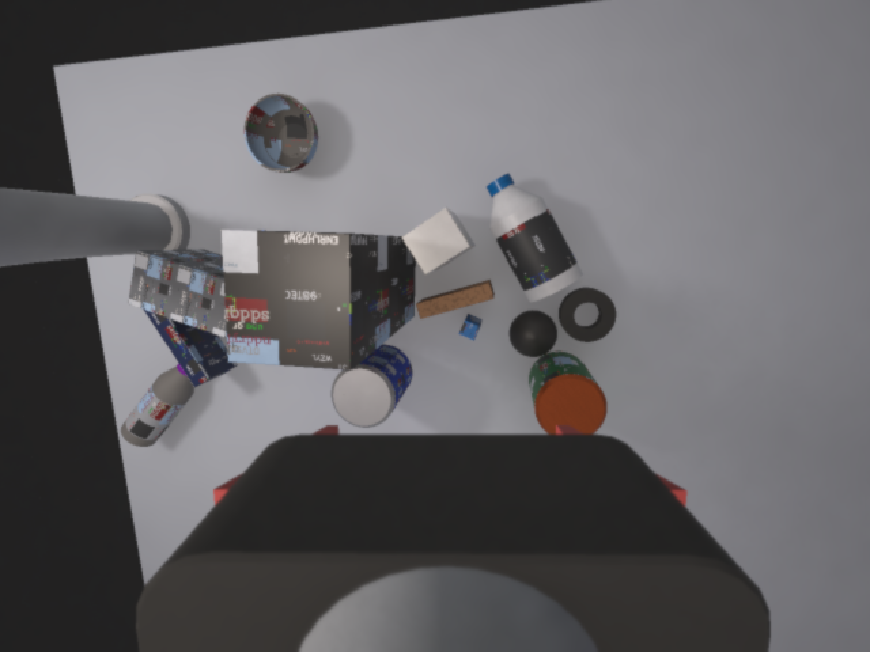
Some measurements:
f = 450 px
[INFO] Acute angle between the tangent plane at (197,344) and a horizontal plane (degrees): 90°
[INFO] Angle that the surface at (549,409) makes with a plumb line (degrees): 90°
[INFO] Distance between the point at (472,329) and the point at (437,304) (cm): 5 centimeters
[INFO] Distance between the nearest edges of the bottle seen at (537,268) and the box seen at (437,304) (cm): 3 centimeters
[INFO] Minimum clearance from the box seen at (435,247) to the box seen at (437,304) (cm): 3 centimeters
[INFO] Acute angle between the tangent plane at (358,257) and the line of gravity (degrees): 0°
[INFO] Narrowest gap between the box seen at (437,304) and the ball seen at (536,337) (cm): 4 centimeters
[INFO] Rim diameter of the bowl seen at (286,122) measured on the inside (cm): 8 centimeters
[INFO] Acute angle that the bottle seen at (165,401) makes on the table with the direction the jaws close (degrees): 48°
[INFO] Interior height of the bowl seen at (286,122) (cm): 4 centimeters
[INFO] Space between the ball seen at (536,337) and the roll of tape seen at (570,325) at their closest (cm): 1 centimeter
